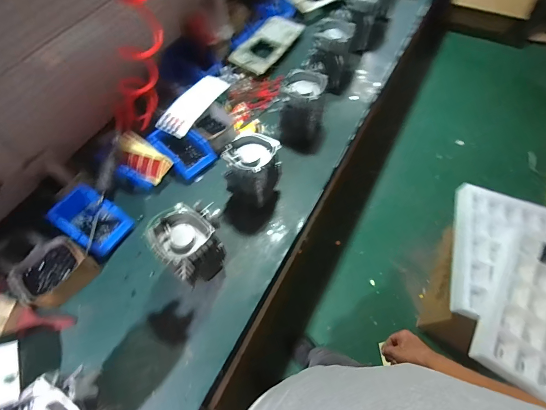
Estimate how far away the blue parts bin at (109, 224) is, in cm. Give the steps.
Endpoints: (60, 199), (120, 243)
Physical size ≈ 20.3 cm
Size in the image = √((120 - 60)² + (243 - 199)²) = 74 px
Focal length ≈ 300 px
Depth = focal length × physical size / size in the image = 300 × 20.3 / 74 = 82.3 cm
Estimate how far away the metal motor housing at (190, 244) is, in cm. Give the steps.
Endpoints: (186, 204), (186, 282)
Physical size ≈ 19.2 cm
Size in the image = 282 - 204 = 78 px
Depth = focal length × physical size / size in the image = 300 × 19.2 / 78 = 73.8 cm
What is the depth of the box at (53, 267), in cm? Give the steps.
Endpoints: (22, 302), (81, 247)
Physical size ≈ 20.0 cm
Size in the image = √((81 - 22)² + (302 - 247)²) = 81 px
Depth = focal length × physical size / size in the image = 300 × 20.0 / 81 = 74.1 cm
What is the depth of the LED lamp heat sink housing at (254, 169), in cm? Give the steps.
Endpoints: (258, 133), (258, 207)
Physical size ≈ 20.8 cm
Size in the image = 207 - 133 = 74 px
Depth = focal length × physical size / size in the image = 300 × 20.8 / 74 = 84.3 cm
